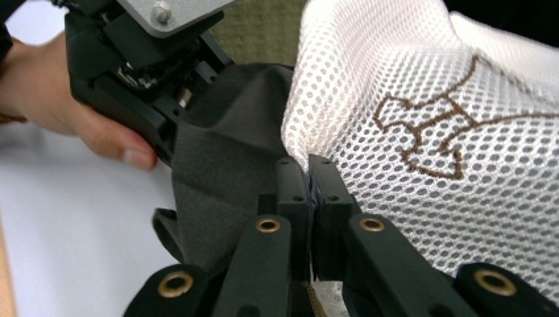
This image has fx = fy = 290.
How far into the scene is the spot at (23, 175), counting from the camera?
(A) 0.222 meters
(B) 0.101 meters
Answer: A
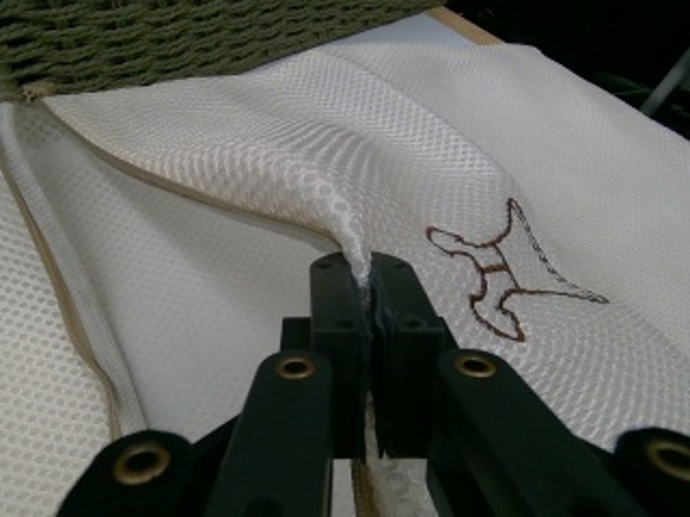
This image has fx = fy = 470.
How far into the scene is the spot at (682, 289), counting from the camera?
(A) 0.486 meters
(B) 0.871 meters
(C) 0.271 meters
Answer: C
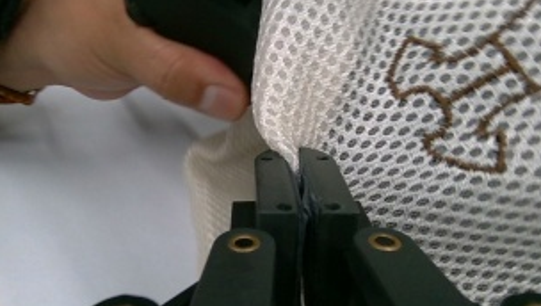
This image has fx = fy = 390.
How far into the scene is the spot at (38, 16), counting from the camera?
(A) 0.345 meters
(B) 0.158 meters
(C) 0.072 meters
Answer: B
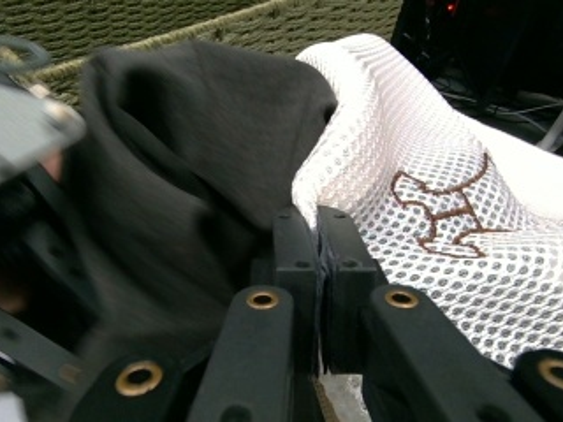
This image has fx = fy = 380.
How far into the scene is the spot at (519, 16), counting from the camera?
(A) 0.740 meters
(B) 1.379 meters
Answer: B
